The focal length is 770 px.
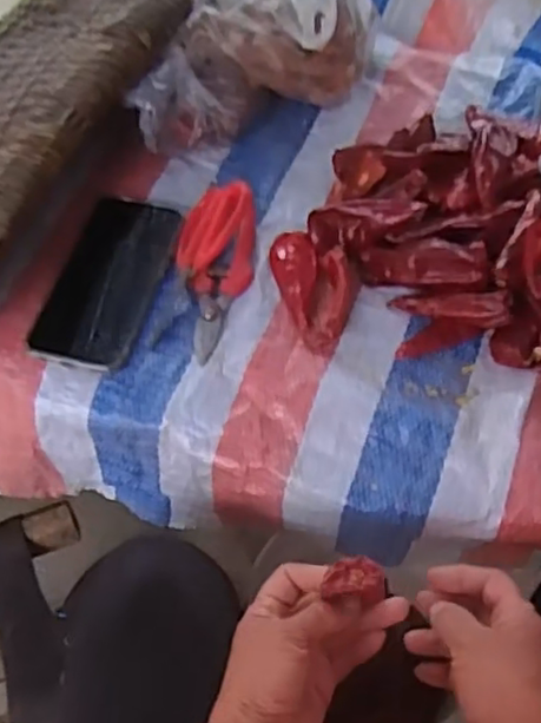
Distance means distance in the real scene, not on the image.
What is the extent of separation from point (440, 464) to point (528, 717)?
185 millimetres

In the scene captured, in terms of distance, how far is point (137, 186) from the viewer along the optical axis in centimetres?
67.7

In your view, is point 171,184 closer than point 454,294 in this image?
No

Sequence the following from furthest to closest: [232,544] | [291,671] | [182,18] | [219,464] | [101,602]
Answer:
1. [232,544]
2. [182,18]
3. [219,464]
4. [101,602]
5. [291,671]

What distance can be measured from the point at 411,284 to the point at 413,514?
7.06 inches

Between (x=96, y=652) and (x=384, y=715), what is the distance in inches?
13.05

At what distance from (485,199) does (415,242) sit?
0.205ft

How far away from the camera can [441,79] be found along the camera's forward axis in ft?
2.439

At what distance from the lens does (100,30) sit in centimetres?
67.3

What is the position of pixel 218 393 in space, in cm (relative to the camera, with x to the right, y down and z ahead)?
(-3.8, 2.4, 57.2)

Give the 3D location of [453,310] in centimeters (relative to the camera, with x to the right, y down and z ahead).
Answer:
(13.5, -3.7, 57.7)

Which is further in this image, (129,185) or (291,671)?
(129,185)

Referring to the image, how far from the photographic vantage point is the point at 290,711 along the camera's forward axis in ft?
1.353

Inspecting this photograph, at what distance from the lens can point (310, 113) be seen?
735mm

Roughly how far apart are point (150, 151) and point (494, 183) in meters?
0.285

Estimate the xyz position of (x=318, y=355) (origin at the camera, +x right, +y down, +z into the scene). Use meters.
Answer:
(0.036, -0.004, 0.585)

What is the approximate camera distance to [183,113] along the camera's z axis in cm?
68.0

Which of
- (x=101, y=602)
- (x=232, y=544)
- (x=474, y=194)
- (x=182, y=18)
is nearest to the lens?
(x=101, y=602)

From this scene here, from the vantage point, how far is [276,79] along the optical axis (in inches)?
27.52

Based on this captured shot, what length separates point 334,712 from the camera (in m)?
0.675

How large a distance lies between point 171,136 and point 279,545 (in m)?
0.394

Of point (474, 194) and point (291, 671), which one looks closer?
point (291, 671)

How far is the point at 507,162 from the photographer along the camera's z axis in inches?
24.85
